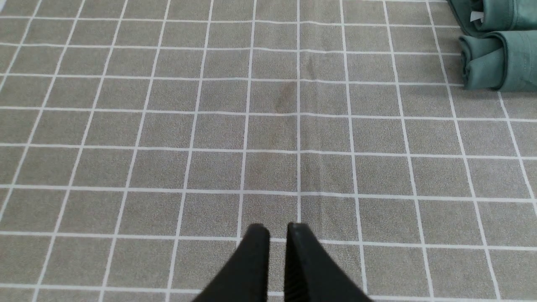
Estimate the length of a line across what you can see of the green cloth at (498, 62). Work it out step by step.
Physical span ≈ 5.2 cm
Edge pixels: (498, 32), (499, 90)
Span in pixels = √((499 - 498)² + (90 - 32)²) = 58 px
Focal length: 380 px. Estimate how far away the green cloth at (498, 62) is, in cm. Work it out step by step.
Distance from the camera = focal length × physical span / span in pixels = 380 × 5.2 / 58 = 34.1 cm
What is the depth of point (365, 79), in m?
0.364
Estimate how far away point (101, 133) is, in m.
0.334
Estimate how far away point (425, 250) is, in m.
0.286
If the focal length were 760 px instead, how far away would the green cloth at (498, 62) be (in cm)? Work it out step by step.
Distance from the camera = focal length × physical span / span in pixels = 760 × 5.2 / 58 = 68.1 cm
